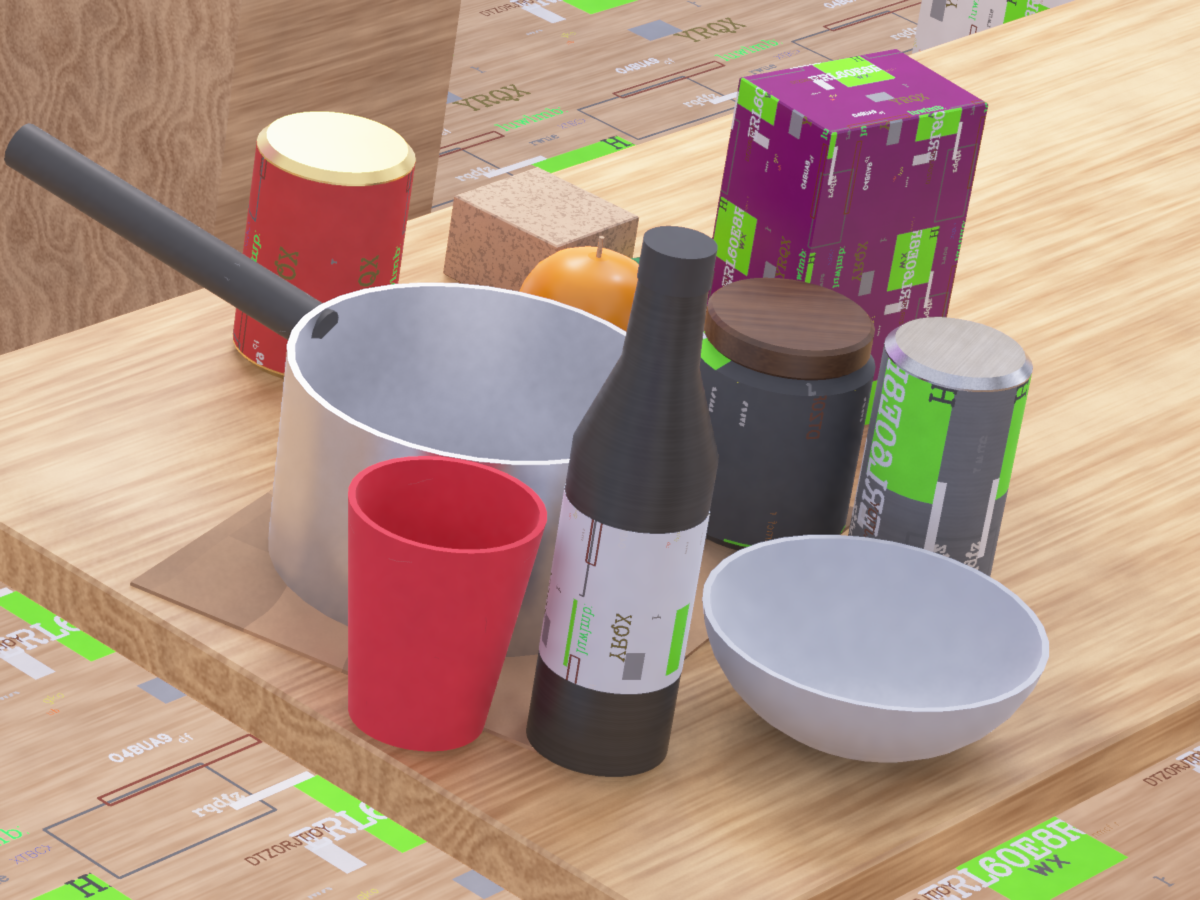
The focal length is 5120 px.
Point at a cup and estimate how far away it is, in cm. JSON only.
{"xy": [434, 595], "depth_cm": 206.3}
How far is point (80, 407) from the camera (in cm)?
233.8
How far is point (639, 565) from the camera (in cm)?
206.5
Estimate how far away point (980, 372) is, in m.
2.224
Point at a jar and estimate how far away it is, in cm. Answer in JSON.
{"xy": [784, 407], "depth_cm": 226.2}
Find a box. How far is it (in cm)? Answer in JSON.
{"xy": [851, 184], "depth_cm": 235.4}
